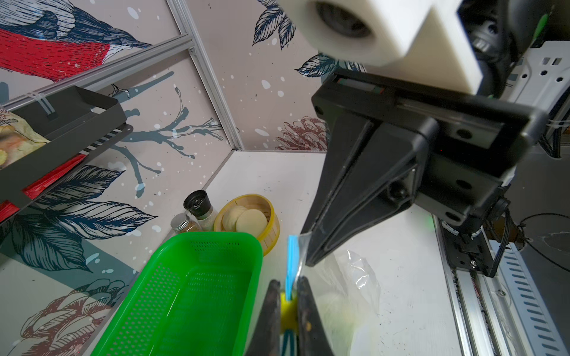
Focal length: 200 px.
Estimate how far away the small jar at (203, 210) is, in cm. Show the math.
True span ≈ 9.5 cm
Opposite edges: (190, 194), (213, 222)
Span in pixels = √((213 − 190)² + (222 − 194)²) = 36 px
Depth = focal length × true span ÷ span in pixels = 200 × 9.5 ÷ 36 = 52.8 cm
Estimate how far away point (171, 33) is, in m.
0.66
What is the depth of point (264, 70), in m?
0.70
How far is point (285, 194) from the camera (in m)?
0.64
